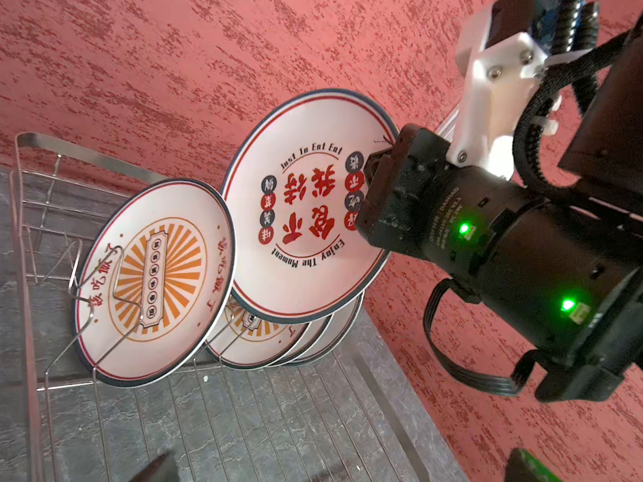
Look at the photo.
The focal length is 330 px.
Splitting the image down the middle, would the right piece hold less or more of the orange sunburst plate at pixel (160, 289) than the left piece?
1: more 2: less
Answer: 2
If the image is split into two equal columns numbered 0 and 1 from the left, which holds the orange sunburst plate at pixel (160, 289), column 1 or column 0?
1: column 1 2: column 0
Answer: 2
